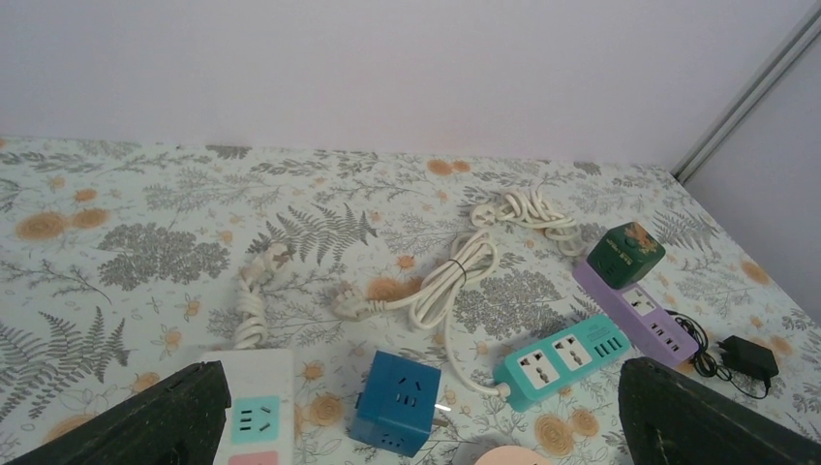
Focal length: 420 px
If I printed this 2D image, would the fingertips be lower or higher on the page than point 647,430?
higher

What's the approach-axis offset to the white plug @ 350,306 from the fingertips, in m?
0.277 m

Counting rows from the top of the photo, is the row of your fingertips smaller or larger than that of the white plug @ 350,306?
larger

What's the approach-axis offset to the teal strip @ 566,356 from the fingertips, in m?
0.268 m

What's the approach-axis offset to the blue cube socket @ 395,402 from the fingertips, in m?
0.170 m

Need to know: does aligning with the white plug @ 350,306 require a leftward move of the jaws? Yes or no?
yes

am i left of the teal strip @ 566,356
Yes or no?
yes

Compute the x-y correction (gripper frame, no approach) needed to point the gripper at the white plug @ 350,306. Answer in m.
left: 0.067 m, then down: 0.174 m

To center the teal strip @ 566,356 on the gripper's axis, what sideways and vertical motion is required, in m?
right: 0.155 m, then down: 0.229 m

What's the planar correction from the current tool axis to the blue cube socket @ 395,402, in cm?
left: 1.7 cm, then down: 19.0 cm

